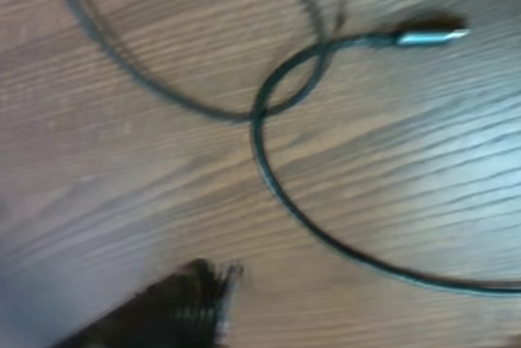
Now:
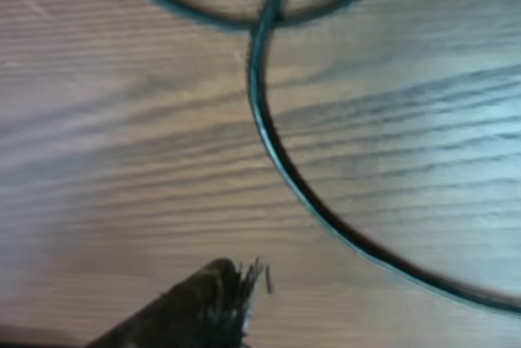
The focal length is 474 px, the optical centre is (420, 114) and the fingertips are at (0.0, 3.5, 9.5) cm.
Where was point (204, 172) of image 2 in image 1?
[238, 214]
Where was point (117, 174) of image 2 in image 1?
[182, 223]
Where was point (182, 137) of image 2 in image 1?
[221, 192]
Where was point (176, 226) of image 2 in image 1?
[225, 256]
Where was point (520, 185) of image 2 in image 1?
[437, 194]
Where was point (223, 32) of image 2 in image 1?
[236, 124]
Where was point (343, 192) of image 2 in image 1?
[328, 215]
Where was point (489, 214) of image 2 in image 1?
[426, 217]
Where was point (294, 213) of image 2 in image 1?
[300, 235]
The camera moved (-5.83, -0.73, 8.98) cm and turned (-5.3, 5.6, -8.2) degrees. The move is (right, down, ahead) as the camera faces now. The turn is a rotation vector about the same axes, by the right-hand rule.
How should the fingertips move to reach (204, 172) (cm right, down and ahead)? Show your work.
Match in image 1: (238, 214)
Lens distortion: small
Without the rotation = (238, 214) rotated by (5.3, -5.6, 8.2) degrees = (176, 141)
Shift in y = 141 − 172 = -31 px
Pixels from centre = 141 − 114 = 27 px
Depth = (focal length × move down − pixels from centre × move ahead) ÷ shift = (474 × (-0.73) − 27 × 8.98) ÷ (-31) = (-346.02 − 242.46) ÷ (-31) = -588.48 ÷ (-31) = 19.0 cm
Right of the camera = (x − centre x) × depth ÷ focal length = (204 − 420) × 19.0 ÷ 474 = -8.7 cm
Down from the camera = (y − centre y) × depth ÷ focal length = (172 − 114) × 19.0 ÷ 474 = 2.3 cm
Offset = (right, down, depth) − fingertips = (-8.7, 2.3, 19.0) − (0.0, 3.5, 9.5) = (-8.7, -1.2, 9.5) cm
Between the fingers? no
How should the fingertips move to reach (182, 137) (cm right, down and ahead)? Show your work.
Match in image 1: (221, 192)
Lens distortion: small, but the parallax is too slight for a reliable depth
Depth ≈ 19.0 cm
Right of the camera = (x − centre x) × depth ÷ focal length = (182 − 420) × 19.0 ÷ 474 = -9.5 cm
Down from the camera = (y − centre y) × depth ÷ focal length = (137 − 114) × 19.0 ÷ 474 = 0.9 cm
Offset = (right, down, depth) − fingertips = (-9.5, 0.9, 19.0) − (0.0, 3.5, 9.5) = (-9.5, -2.6, 9.5) cm
Between the fingers? no
